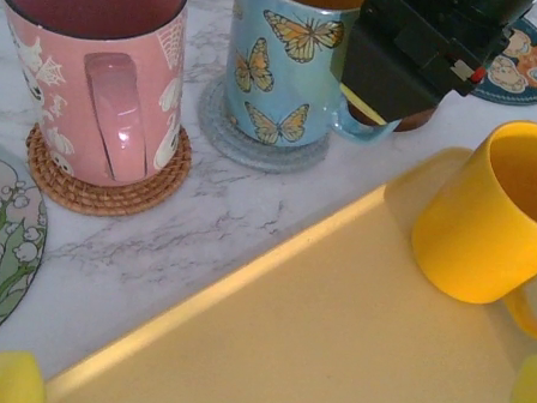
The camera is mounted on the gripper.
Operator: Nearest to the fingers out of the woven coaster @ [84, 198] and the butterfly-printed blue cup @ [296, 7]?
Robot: The butterfly-printed blue cup
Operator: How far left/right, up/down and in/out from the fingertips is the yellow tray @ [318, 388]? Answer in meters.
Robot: Right by 0.023 meters, then down by 0.136 meters, then forward by 0.121 meters
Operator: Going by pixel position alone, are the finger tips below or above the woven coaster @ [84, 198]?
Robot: Below
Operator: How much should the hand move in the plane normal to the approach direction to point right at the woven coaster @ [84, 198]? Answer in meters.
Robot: Left by 0.124 meters, then down by 0.055 meters
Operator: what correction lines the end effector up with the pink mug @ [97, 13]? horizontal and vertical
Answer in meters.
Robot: Left by 0.106 meters, then up by 0.050 meters
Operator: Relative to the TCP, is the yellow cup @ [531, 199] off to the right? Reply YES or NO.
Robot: YES
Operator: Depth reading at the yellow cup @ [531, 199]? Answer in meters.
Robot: ~0.305 meters
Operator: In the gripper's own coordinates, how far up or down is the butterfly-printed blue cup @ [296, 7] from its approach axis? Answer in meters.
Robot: Up by 0.055 meters
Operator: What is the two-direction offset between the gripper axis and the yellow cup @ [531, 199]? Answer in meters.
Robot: Right by 0.165 meters, then down by 0.059 meters
